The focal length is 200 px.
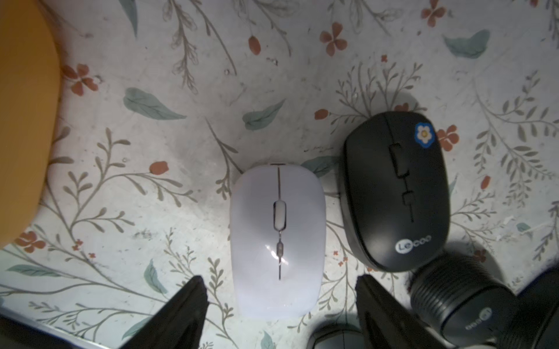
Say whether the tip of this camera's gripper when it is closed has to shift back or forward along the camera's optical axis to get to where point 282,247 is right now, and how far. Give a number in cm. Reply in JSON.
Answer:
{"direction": "forward", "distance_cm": 1.9}

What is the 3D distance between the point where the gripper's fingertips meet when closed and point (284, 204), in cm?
3.8

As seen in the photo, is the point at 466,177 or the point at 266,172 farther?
the point at 466,177

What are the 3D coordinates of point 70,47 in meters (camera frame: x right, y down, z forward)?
(-0.104, -0.059, 0.097)

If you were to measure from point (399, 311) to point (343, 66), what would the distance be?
0.360ft

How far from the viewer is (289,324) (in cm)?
16.4

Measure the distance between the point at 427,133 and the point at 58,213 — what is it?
22.3 centimetres

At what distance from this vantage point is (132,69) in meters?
0.102

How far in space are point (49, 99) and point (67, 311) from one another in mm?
144

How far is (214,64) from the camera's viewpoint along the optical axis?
104 millimetres

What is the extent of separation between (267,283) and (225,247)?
0.038 m

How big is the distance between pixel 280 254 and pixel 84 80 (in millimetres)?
136

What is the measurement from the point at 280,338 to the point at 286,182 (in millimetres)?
139

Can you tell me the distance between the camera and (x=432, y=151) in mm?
107

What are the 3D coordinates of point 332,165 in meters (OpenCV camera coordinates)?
(0.034, -0.005, 0.127)

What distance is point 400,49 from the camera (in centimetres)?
10.9

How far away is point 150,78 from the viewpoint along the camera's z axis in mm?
104

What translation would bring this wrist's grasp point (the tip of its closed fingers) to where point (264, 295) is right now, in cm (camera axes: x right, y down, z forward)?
(-1.0, 2.1, 2.8)

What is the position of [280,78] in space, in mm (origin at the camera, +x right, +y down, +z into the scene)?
(1, -50, 108)

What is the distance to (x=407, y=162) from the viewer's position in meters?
0.106

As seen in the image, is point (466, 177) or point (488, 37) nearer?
point (488, 37)

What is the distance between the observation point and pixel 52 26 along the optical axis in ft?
0.308

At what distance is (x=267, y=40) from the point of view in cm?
10.3

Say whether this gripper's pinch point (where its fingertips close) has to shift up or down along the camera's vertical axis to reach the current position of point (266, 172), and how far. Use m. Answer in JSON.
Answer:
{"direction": "up", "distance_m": 0.051}
